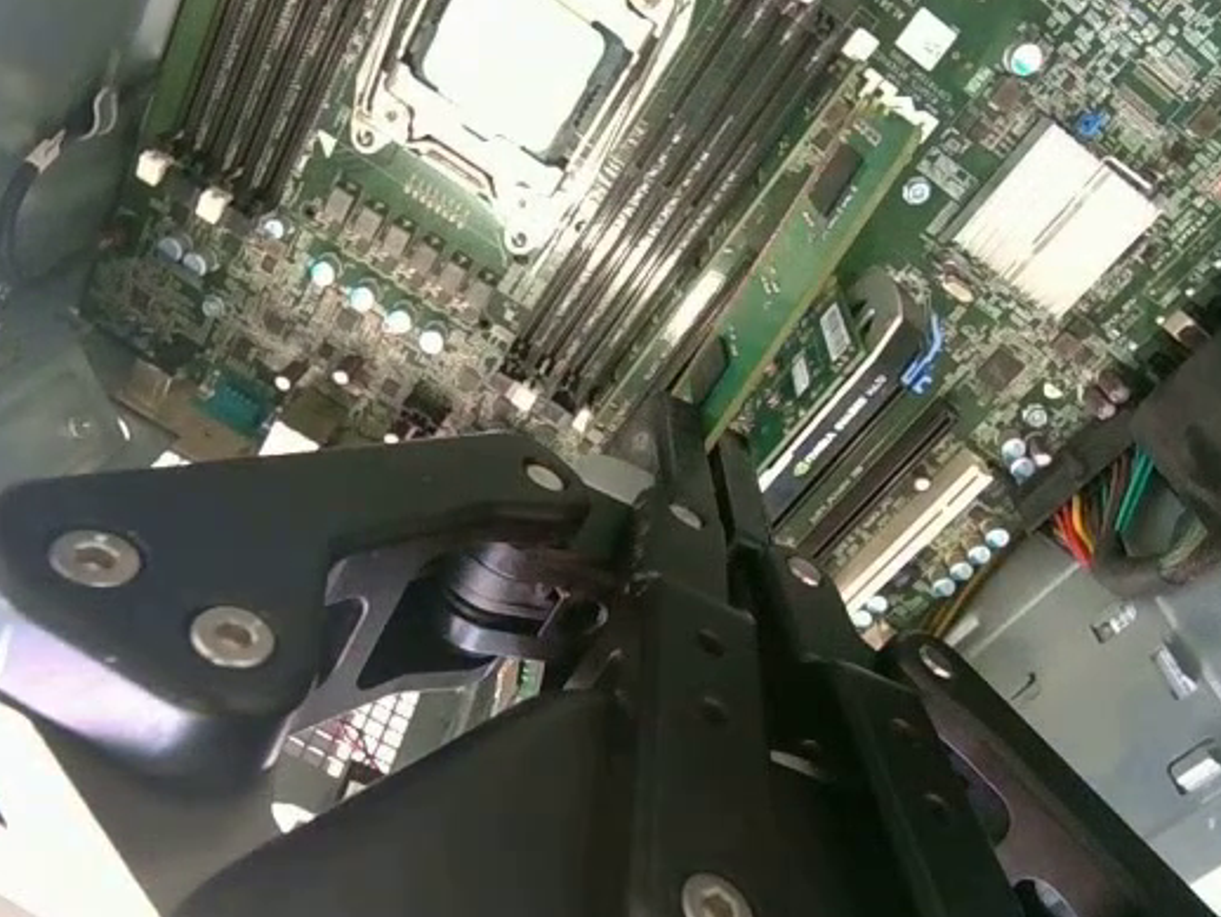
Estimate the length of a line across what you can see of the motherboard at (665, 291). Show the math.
Actual span ~ 37.4 cm
Edges: (88, 291), (1219, 291)
Span in pixels = 1219 - 88 = 1131 px
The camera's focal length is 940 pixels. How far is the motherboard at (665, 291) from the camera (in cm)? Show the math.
Depth = focal length * actual span / span in pixels = 940 * 37.4 / 1131 = 31.1 cm
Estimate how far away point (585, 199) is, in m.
0.291
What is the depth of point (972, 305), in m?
0.298
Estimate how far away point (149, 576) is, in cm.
7.5
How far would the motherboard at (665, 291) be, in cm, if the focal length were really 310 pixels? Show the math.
Depth = focal length * actual span / span in pixels = 310 * 37.4 / 1131 = 10.3 cm
